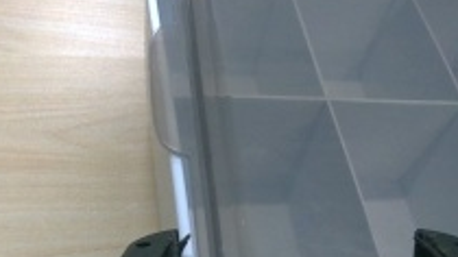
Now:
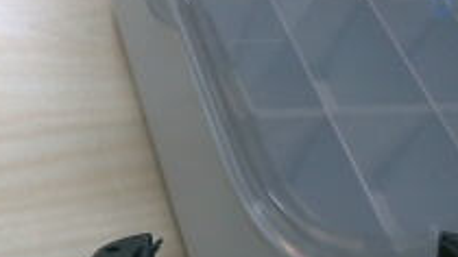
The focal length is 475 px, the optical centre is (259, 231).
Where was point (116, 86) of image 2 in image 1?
[139, 211]
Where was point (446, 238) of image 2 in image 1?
on the gripper
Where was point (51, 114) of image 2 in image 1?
[54, 253]
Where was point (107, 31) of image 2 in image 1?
[140, 138]
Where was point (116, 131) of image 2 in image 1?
out of view
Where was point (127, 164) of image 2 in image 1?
out of view
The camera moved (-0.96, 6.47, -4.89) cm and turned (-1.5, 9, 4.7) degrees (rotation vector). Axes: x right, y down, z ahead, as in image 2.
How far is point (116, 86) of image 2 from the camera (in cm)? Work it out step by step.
Same point in image 1: (139, 211)
Lens distortion: small
Without the rotation = (139, 211) rotated by (1.5, -9, -4.7) degrees = (54, 211)
Disparity in y = 211 - 86 = 125 px
Pixels from centre = 211 - 231 = -20 px
Depth = (focal length × move down - pixels from centre × move ahead) / disparity = (475 × 6.47 - (-20) × (-4.89)) / 125 = (3073.25 - 97.8) / 125 = 2975.45 / 125 = 23.8 cm
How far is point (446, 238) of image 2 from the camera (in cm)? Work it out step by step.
Same point in image 1: it moves with the camera, so can't triangulate
Depth by eye ≈ 9.5 cm
